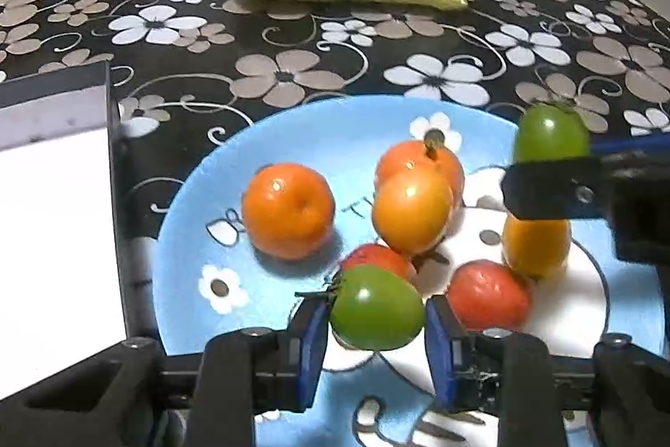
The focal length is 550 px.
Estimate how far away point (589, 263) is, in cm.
23.5
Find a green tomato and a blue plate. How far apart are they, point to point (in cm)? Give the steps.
Green tomato: at (376, 314), depth ≈ 15.3 cm
Blue plate: at (214, 284), depth ≈ 20.7 cm
Gap in the image plane ≈ 6.4 cm
Depth gap = 20.7 − 15.3 = 5.4 cm
Total distance = √(gap in the image plane² + depth gap²) = √(6.4² + 5.4²) = 8.4 cm
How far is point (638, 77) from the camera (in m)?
0.412
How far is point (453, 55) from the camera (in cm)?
39.2
